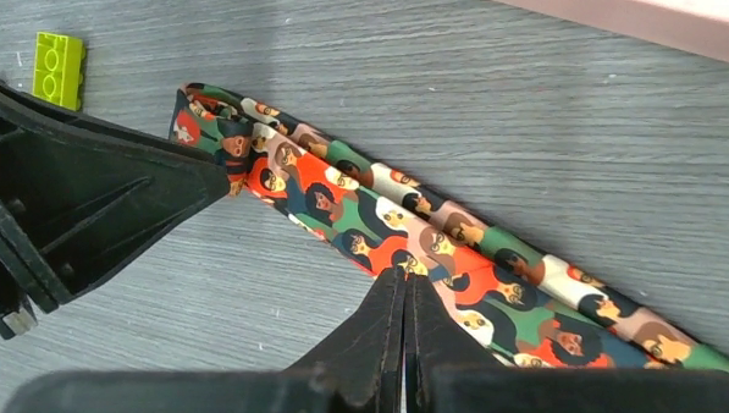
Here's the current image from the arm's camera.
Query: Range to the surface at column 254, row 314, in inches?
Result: 11.4in.
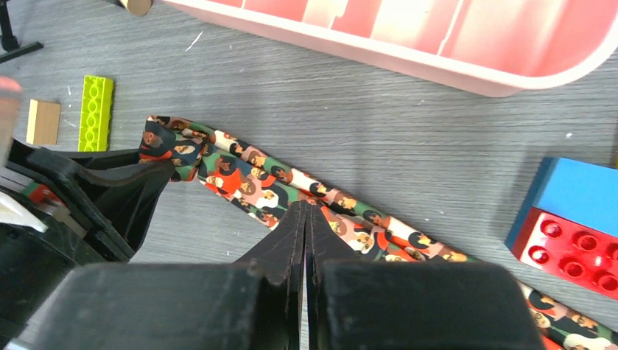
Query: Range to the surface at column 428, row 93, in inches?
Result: 9.0in.
